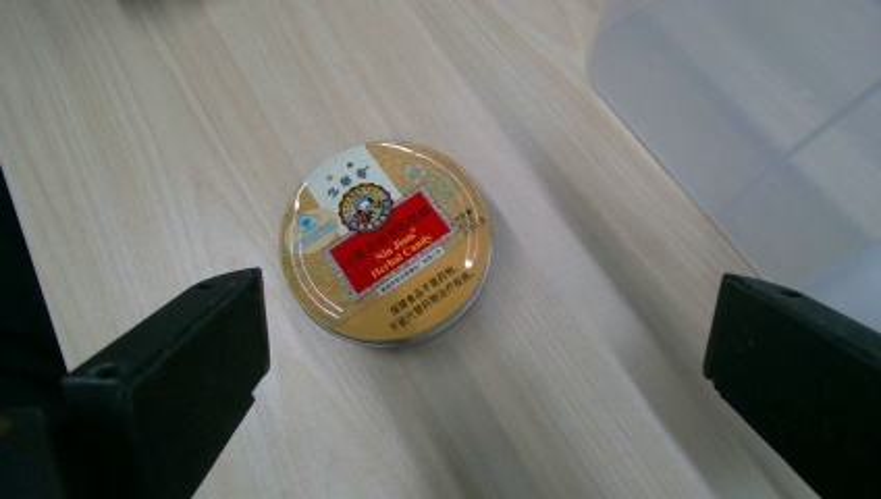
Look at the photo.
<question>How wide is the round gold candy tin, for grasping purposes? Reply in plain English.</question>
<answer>2.7 inches, roughly.</answer>
